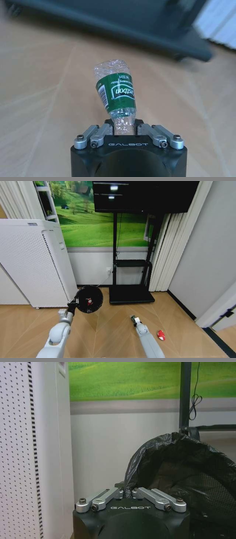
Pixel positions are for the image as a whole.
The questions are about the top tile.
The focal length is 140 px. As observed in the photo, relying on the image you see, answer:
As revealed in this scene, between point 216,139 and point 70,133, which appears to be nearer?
point 70,133

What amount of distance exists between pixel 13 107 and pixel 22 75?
0.259 feet

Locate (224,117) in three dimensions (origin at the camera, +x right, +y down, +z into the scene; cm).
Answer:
(32.5, 8.4, 42.5)

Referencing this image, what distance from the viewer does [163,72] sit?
1.544 ft

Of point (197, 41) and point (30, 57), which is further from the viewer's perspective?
point (197, 41)

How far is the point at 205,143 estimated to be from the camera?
1.096ft

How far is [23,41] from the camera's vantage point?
376mm

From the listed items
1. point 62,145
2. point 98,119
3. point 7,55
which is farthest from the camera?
point 7,55

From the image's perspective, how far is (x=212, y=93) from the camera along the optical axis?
494 millimetres

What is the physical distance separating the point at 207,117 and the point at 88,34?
0.444 metres

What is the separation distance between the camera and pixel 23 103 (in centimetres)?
26.9

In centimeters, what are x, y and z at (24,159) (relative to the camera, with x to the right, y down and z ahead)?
(-13.8, 10.5, 21.4)

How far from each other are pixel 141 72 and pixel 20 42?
337 millimetres

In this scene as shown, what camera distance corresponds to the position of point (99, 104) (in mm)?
317

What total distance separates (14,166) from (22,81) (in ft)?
0.543

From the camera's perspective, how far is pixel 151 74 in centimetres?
44.5

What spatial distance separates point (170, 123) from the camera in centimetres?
33.9

